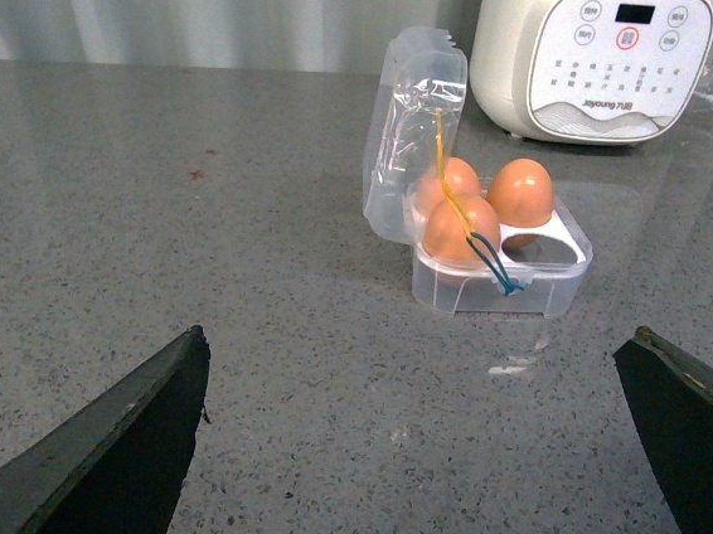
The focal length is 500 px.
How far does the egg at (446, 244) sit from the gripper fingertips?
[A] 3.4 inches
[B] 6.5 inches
B
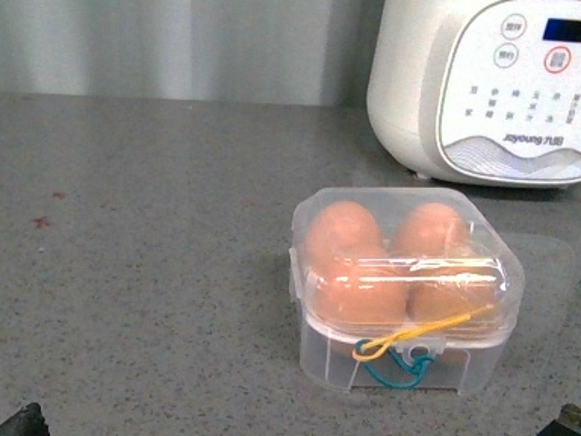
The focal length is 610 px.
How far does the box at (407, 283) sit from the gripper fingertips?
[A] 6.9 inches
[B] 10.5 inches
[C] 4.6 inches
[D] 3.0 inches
A
